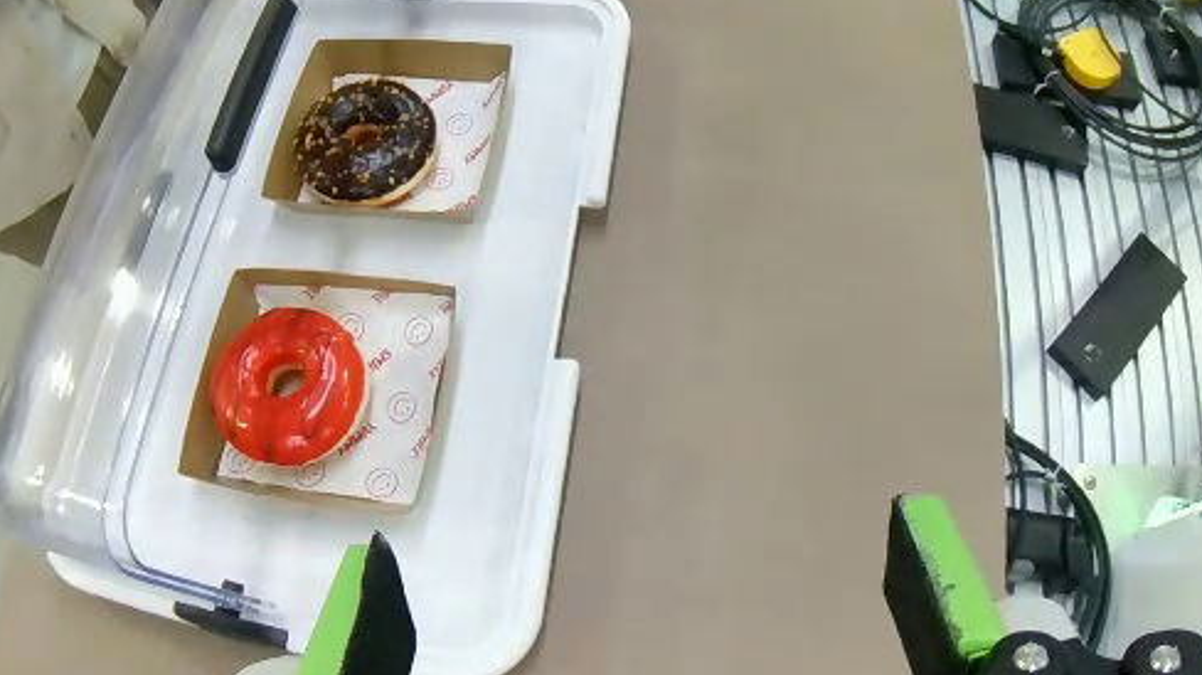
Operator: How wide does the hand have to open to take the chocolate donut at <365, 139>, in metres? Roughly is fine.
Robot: That'd be about 0.09 m.
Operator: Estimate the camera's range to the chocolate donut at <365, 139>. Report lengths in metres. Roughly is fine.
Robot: The chocolate donut at <365, 139> sits about 0.55 m away.
